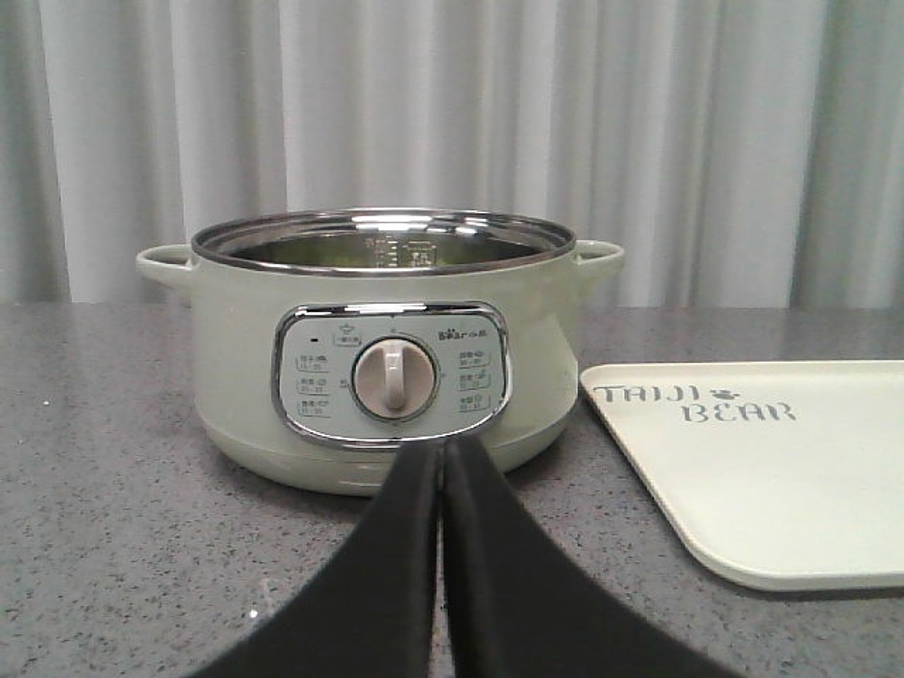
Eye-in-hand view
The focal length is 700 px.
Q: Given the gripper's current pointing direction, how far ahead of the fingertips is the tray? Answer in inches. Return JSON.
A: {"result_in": 10.1}
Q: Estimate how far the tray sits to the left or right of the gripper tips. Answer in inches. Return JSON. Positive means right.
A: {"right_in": 8.1}
